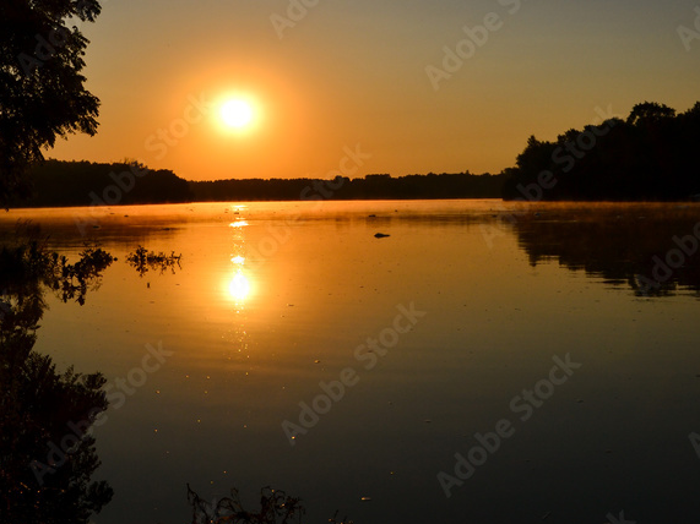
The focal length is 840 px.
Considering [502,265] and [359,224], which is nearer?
[502,265]

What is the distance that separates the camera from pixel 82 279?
26859 millimetres

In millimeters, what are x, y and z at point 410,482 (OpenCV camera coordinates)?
(547, 1982, 7646)

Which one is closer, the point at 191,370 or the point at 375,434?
the point at 375,434

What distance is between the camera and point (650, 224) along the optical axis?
54069mm

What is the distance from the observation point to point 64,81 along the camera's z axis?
80.5ft

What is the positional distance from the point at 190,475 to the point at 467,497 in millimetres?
2575

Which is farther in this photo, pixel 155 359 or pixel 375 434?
pixel 155 359

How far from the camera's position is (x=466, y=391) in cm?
1090

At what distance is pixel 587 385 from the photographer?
10.9 m

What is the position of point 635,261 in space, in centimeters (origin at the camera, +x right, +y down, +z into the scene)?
(980, -1, 2823)

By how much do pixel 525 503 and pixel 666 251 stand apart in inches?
1078

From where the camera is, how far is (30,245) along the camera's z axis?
1495 inches

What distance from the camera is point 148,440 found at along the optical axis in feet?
30.1

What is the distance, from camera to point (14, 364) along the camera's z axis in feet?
42.3

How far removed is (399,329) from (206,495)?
869cm

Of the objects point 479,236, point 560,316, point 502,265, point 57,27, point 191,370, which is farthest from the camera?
point 479,236

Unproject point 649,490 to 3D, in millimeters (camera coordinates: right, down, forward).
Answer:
(2582, 1972, 7196)

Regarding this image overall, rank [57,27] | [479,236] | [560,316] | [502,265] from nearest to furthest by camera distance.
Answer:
[560,316] → [57,27] → [502,265] → [479,236]

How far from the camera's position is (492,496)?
7.27 m

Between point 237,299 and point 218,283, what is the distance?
4264 mm

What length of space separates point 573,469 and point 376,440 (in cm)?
212

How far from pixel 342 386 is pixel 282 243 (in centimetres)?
3523
